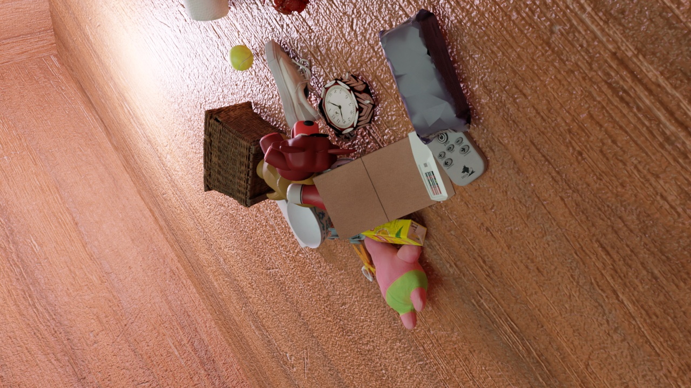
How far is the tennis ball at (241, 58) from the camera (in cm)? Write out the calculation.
Edge pixels: (241, 44), (241, 71)
Physical size ~ 6.8 cm
Size in the image = 71 - 44 = 27 px
Focal length ~ 500 px
Distance = focal length * physical size / size in the image = 500 * 6.8 / 27 = 125.9 cm
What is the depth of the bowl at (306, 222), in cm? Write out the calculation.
Edge pixels: (310, 207), (311, 248)
Physical size ~ 10.6 cm
Size in the image = sqrt((311 - 310)**2 + (248 - 207)**2) = 41 px
Distance = focal length * physical size / size in the image = 500 * 10.6 / 41 = 129.3 cm
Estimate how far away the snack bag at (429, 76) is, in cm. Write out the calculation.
Edge pixels: (418, 11), (463, 132)
Physical size ~ 21.1 cm
Size in the image = sqrt((463 - 418)**2 + (132 - 11)**2) = 129 px
Distance = focal length * physical size / size in the image = 500 * 21.1 / 129 = 81.8 cm
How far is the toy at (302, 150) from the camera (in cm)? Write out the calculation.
Edge pixels: (260, 139), (355, 151)
Physical size ~ 19.8 cm
Size in the image = sqrt((355 - 260)**2 + (151 - 139)**2) = 96 px
Distance = focal length * physical size / size in the image = 500 * 19.8 / 96 = 103.1 cm
